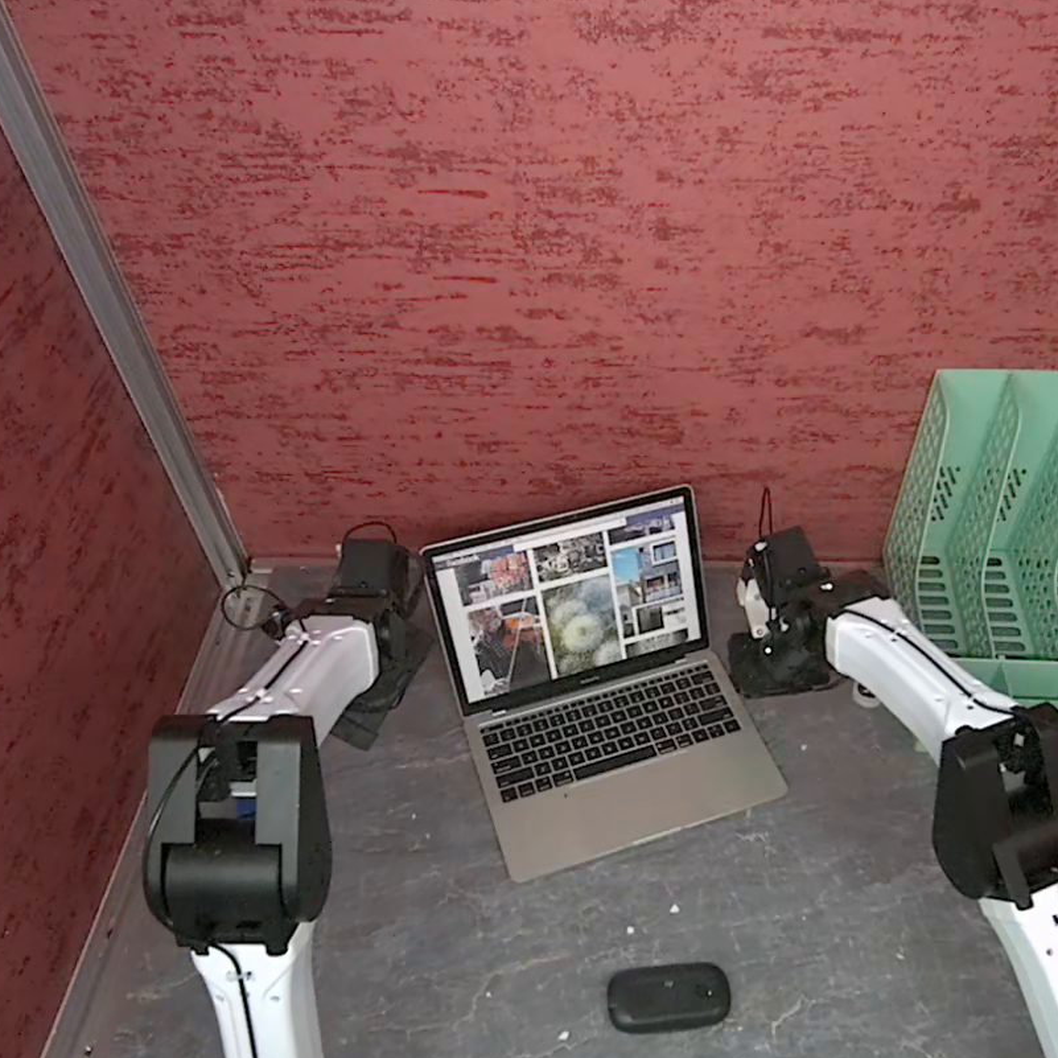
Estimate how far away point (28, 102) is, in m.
0.815
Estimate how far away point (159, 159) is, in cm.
87.4
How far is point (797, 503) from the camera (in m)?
1.198
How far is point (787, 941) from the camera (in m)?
0.920
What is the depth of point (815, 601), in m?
0.823
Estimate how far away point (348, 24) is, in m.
0.789
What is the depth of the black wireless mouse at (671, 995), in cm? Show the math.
Actual size: about 11.3 cm
Edge pixels: (609, 995), (733, 995)
Apparent size = 733 - 609 = 124 px
Focal length: about 960 px
Distance from the camera = focal length * actual size / apparent size = 960 * 11.3 / 124 = 87.5 cm
